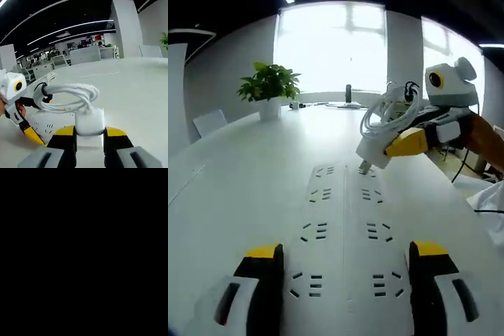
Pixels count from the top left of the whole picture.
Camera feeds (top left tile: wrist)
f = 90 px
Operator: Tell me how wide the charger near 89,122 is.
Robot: Something like 3.7 cm.
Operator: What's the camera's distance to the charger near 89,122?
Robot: Close to 10.3 cm.
